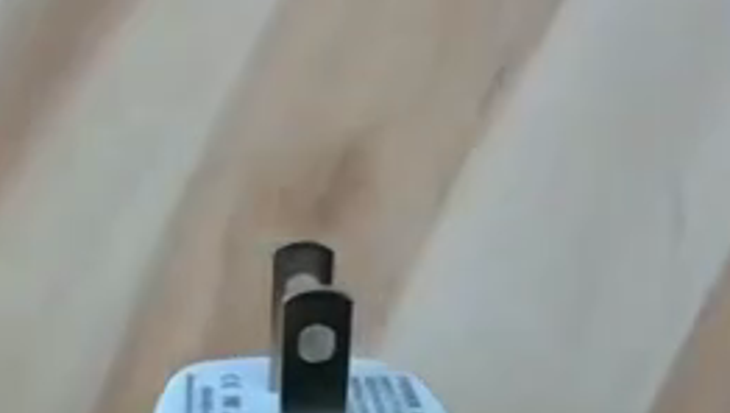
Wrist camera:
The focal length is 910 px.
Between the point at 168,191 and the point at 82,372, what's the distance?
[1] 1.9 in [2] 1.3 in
[2]
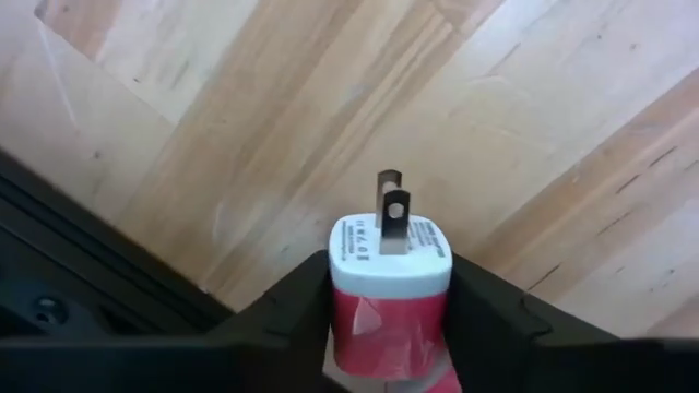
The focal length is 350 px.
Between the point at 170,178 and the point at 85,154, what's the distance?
1.0 in
